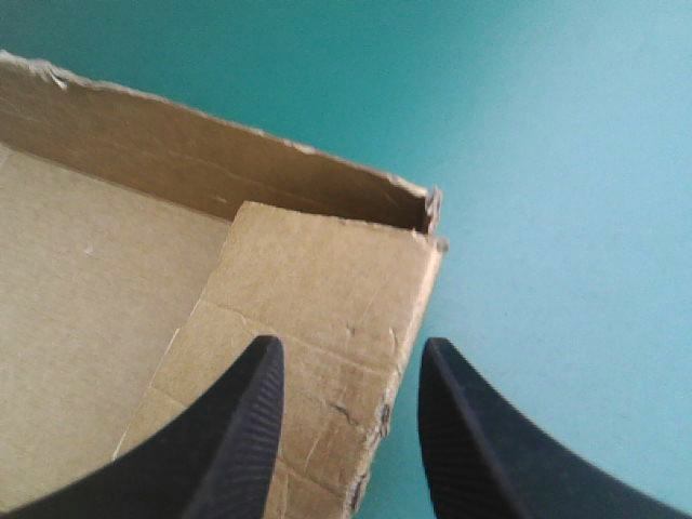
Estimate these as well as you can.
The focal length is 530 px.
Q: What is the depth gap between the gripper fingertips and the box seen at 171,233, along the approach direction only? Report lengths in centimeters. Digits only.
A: 18.0
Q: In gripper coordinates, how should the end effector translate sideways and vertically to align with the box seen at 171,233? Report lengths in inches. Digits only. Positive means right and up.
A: -3.9, -1.3
